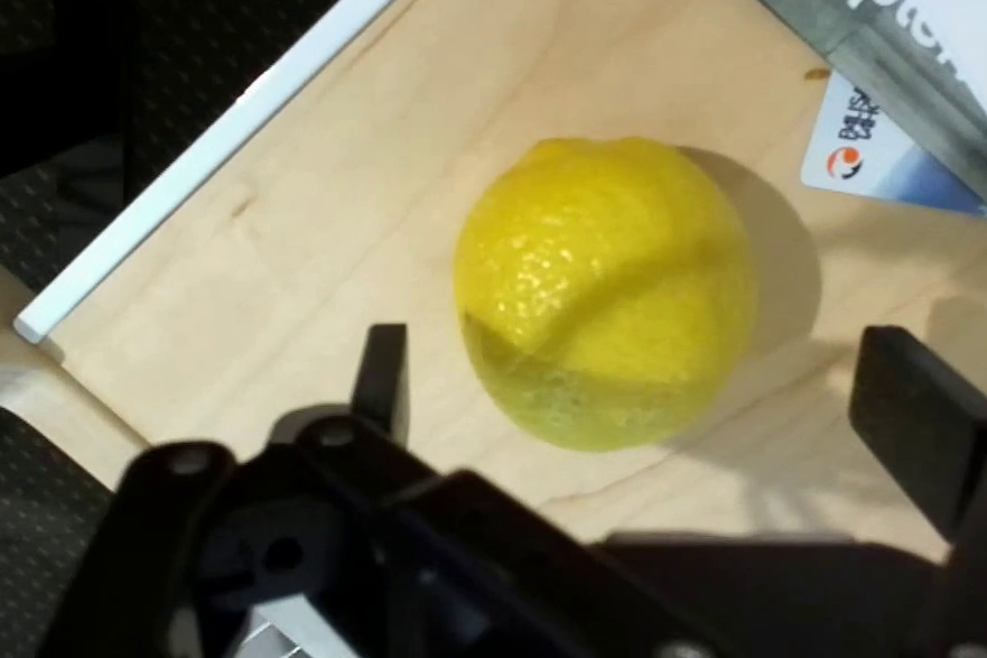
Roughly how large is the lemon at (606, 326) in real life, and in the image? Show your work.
Physical span ≈ 6.4 cm
Edge pixels: (603, 142), (608, 449)
Span in the image = √((608 − 603)² + (449 − 142)²) = 307 px
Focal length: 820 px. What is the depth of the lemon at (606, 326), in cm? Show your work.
Depth = focal length × physical span ÷ span in the image = 820 × 6.4 ÷ 307 = 17.1 cm
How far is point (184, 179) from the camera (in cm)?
21.1
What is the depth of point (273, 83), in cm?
20.3
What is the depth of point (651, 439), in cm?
17.5
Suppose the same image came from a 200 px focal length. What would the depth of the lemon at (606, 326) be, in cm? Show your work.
Depth = focal length × physical span ÷ span in the image = 200 × 6.4 ÷ 307 = 4.2 cm
